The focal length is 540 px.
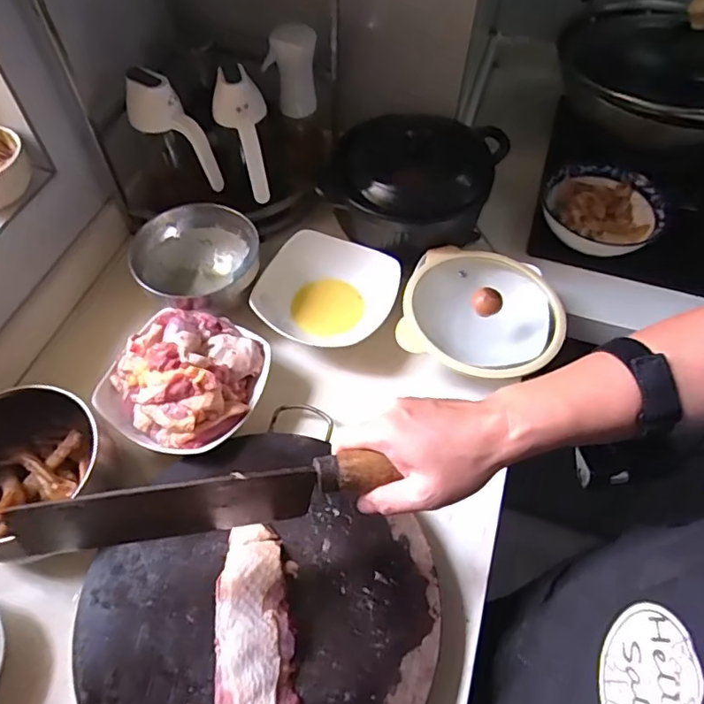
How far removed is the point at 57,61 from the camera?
0.592 metres

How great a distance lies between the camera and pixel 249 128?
2.182 ft

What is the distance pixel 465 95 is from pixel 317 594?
3.339ft

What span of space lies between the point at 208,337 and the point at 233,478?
0.282 meters

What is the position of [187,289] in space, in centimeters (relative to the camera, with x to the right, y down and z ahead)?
(-22.4, -8.5, 73.6)

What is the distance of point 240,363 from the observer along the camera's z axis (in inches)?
23.88

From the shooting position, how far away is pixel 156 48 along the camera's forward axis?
671 millimetres

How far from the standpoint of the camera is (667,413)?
0.373 meters

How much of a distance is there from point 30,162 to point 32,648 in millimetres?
521

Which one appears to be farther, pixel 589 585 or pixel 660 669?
pixel 589 585

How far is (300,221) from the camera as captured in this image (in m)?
0.782

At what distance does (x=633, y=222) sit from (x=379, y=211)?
0.389m

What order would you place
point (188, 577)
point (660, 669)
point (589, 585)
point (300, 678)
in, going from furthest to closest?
point (188, 577) → point (300, 678) → point (589, 585) → point (660, 669)

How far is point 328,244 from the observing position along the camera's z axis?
72.3cm

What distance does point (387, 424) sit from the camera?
1.303ft

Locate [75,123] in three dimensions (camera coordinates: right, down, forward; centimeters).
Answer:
(-32.6, -26.9, 64.0)

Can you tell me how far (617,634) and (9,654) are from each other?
517 mm

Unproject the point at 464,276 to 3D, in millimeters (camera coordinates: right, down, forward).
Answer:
(142, -95, 683)

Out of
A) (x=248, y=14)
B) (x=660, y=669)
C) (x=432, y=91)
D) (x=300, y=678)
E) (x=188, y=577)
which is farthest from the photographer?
(x=432, y=91)

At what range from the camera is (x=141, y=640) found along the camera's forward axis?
1.567ft

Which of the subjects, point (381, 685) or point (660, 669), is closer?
point (660, 669)

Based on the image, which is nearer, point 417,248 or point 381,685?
point 381,685
